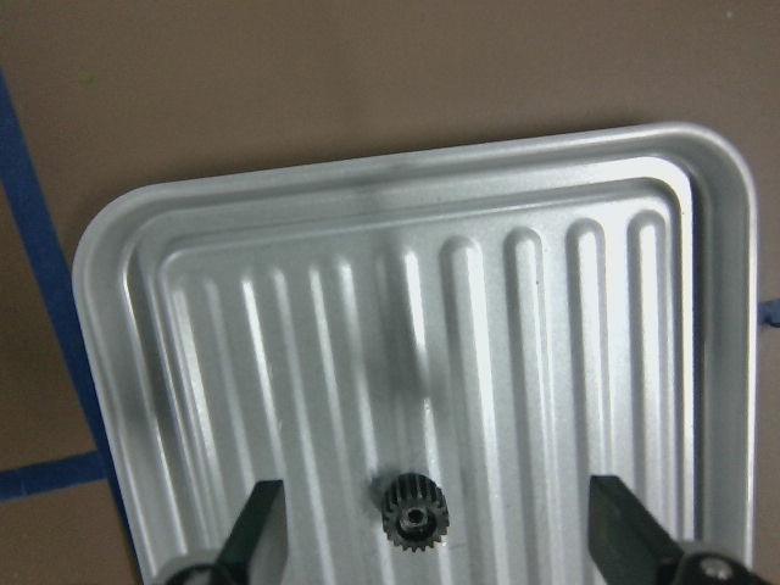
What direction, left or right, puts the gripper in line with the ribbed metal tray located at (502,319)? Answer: My answer: right.
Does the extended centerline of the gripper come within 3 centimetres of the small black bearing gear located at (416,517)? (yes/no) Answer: yes
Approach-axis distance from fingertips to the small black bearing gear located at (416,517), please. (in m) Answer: Something like 0.025 metres.
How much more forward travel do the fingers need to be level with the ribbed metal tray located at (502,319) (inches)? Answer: Around 1.1 inches forward.
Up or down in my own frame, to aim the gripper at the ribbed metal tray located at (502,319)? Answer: It's up.
